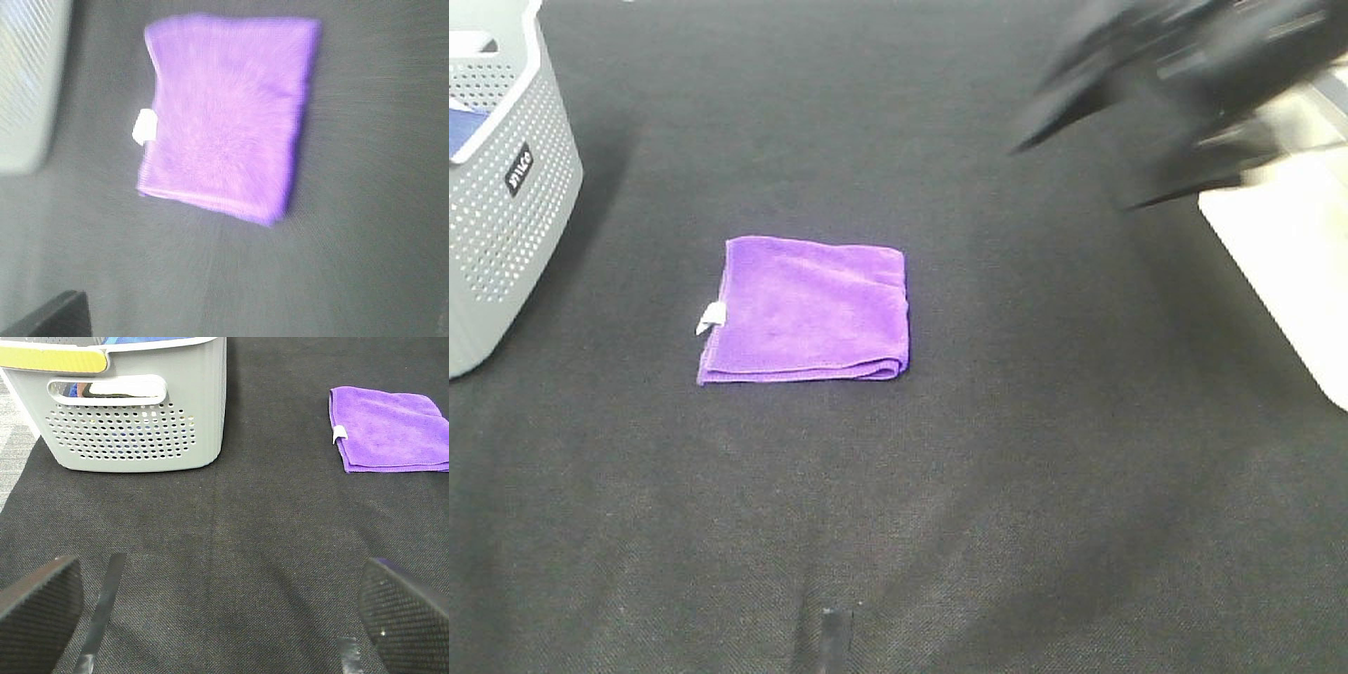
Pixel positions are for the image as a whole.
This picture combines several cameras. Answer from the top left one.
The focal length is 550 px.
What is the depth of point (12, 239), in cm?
45.6
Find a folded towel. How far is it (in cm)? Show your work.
Location: (224, 127)
Endpoints: (224, 212), (232, 19)
Span in pixels = √((232 - 224)² + (212 - 19)²) = 193 px
Real span ≈ 12.7 cm
Distance = focal length × real span / span in pixels = 550 × 12.7 / 193 = 36.2 cm
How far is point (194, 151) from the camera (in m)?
0.374
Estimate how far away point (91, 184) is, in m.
0.420
